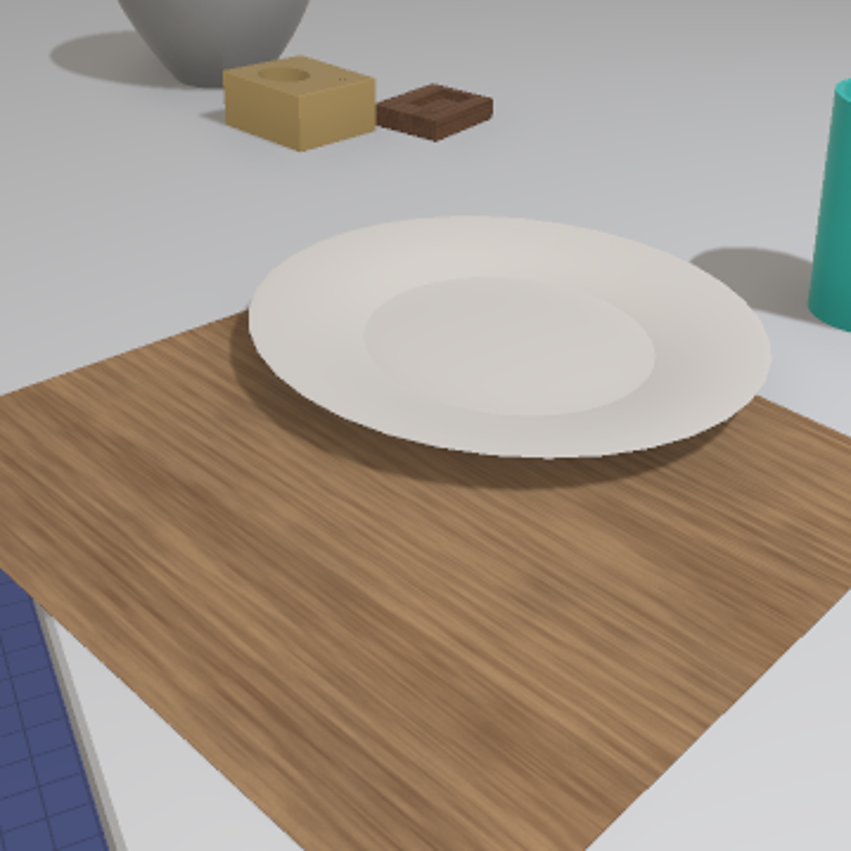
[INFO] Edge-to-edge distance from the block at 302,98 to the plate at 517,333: 154 millimeters
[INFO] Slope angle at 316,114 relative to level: 90°
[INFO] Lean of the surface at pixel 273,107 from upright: 0°
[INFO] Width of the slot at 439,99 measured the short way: 25 millimeters
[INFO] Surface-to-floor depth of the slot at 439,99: 6 millimeters
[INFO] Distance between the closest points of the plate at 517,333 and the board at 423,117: 165 millimeters
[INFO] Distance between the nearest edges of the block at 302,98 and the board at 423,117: 8 millimeters
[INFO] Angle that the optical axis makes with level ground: 32°
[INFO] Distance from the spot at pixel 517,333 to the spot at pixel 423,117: 277 millimeters
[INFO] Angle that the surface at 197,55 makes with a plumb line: 33°
